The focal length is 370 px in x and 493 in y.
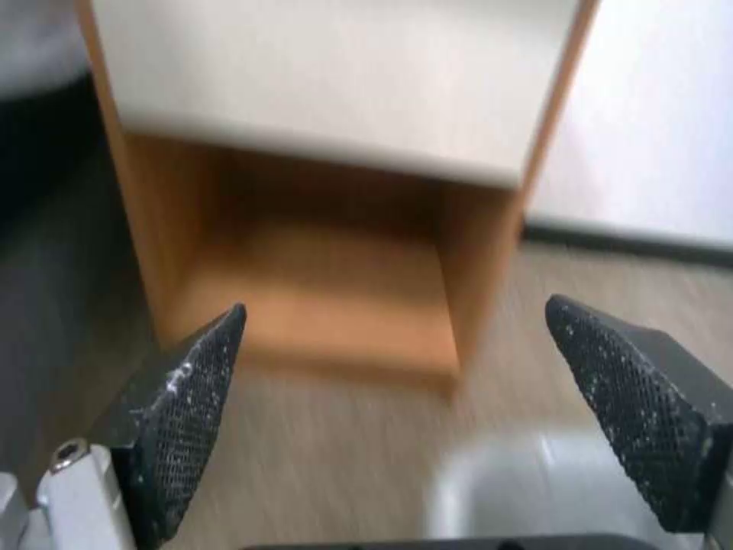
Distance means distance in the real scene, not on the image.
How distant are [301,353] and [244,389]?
0.276ft

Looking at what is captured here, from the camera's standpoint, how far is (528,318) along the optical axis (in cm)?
65.7

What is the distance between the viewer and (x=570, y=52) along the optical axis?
297 millimetres

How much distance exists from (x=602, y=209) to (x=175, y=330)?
802mm

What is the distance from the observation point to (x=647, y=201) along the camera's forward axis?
2.478 ft

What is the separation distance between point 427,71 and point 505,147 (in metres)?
0.09

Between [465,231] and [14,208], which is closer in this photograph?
[14,208]

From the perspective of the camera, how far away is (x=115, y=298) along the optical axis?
52.5cm

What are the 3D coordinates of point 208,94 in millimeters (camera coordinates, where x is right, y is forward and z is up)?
(-136, 315, 118)

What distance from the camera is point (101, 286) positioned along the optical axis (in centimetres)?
52.9

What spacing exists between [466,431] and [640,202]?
1.847 ft

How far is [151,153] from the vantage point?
38.6 cm

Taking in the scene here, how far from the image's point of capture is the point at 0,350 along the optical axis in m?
0.38

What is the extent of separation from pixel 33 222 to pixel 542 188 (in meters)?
0.80

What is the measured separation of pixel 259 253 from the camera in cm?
54.9

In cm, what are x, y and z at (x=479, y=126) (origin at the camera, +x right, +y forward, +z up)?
(9.9, 32.9, 10.2)

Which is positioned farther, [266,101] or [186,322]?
[186,322]

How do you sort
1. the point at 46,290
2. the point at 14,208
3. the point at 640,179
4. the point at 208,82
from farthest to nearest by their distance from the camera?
the point at 640,179 > the point at 46,290 > the point at 14,208 > the point at 208,82

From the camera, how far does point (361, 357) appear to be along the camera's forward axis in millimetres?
494

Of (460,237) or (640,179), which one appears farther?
(640,179)

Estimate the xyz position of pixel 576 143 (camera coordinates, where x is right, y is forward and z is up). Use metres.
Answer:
(0.390, 0.691, 0.190)

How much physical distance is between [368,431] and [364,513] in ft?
0.26

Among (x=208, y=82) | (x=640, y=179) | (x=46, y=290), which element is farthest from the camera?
(x=640, y=179)
